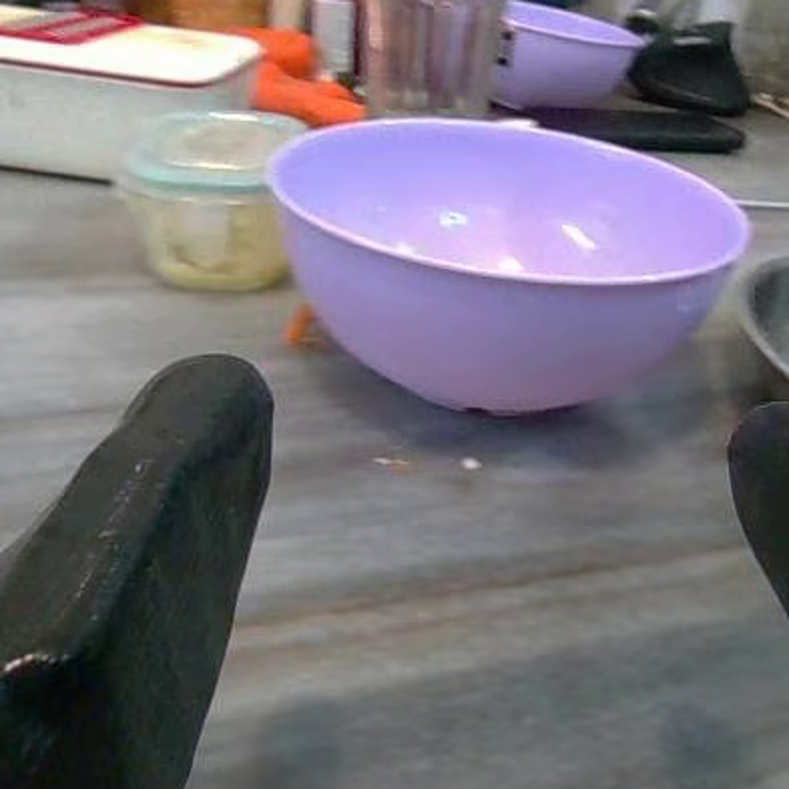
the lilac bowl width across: 11.3cm.
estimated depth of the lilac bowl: 29.5cm.
